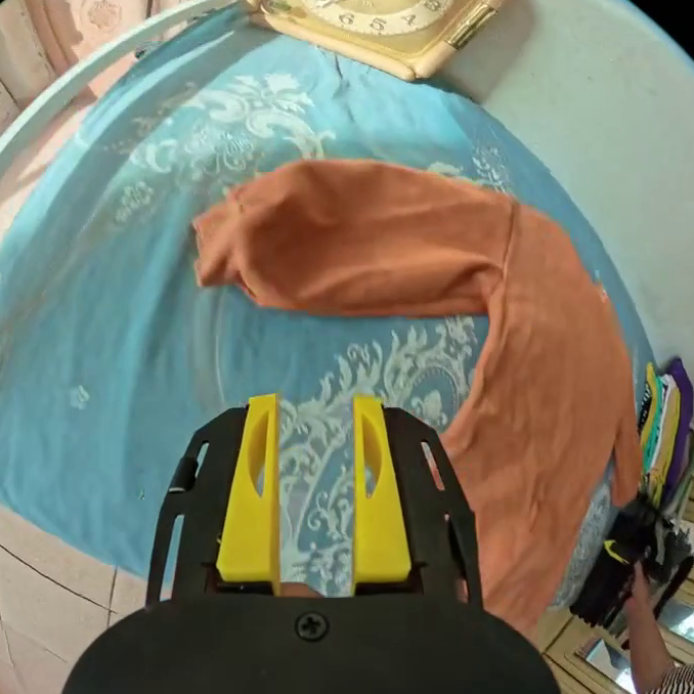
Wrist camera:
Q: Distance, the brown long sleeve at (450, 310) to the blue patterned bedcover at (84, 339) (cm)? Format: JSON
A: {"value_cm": 50.9}
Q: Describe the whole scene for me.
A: A long-sleeved garment lies on a blue cloth with a pale floral pattern, with part of a clock at the top of the view. A black gripper with yellow fingertips reaches in from the bottom. At the right edge there are some colourful folded items and a person's arm near a second dark device.
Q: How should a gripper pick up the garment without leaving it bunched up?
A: Pinch it gently by an edge or seam and lift slowly so the soft fabric hangs freely.
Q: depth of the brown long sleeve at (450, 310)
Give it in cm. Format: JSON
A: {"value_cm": 44.4}
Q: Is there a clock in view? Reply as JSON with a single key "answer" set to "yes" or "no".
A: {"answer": "yes"}
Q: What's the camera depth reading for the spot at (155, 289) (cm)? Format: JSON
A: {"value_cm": 29.6}
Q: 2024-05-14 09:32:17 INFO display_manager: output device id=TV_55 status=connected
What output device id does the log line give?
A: The log line gives the output device id as TV_55.
